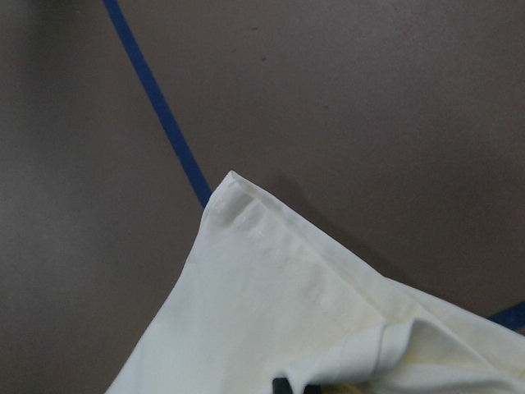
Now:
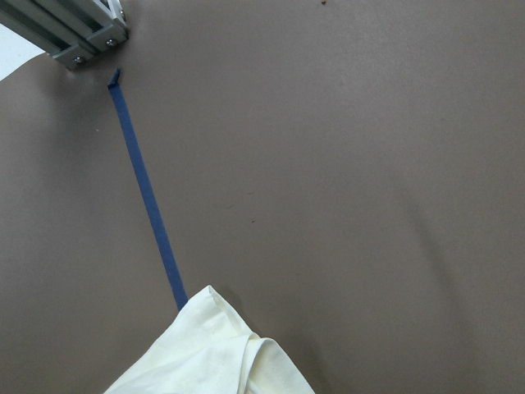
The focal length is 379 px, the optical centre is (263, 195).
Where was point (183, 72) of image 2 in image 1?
out of view
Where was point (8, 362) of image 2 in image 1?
[21, 293]
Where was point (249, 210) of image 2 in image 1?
[262, 57]
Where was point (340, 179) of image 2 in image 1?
out of view
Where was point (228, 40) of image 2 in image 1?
out of view
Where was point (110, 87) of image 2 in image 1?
out of view
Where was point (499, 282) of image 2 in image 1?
out of view
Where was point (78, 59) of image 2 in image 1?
out of view
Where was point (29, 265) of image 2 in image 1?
[29, 184]
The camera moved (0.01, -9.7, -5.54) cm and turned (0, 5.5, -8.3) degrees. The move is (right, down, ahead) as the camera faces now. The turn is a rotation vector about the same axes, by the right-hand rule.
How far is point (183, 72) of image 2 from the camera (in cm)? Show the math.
Match in image 1: out of view, so can't triangulate
Depth by eye ≈ 31.4 cm
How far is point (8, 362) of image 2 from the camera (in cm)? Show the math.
Match in image 1: (21, 293)
Lens distortion: small
Without the rotation = (21, 293) rotated by (0, -5.5, 8.3) degrees = (-47, 259)
Disparity in y = 259 - 362 = -103 px
Pixels from centre = 259 - 195 = 64 px
Depth = (focal length × move down - pixels from centre × move ahead) / disparity = (379 × (-9.7) - 64 × (-5.54)) / (-103) = (-3676.3 - (-354.56)) / (-103) = -3321.74 / (-103) = 32.2 cm
